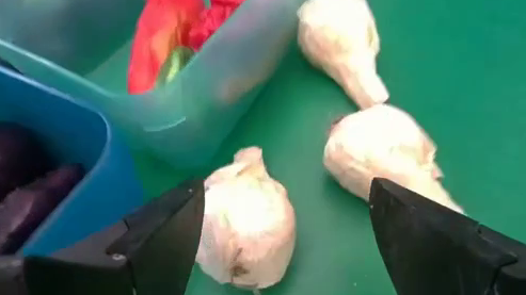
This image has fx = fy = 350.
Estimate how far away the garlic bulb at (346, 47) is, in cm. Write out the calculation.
True size: about 3.9 cm
Edges: (309, 60), (378, 37)
Size in the image = sqrt((378 - 309)^2 + (60 - 37)^2) = 73 px
Depth = focal length * true size / size in the image = 350 * 3.9 / 73 = 18.7 cm
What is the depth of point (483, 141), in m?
0.167
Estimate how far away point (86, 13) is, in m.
0.211
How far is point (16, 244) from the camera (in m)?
0.141
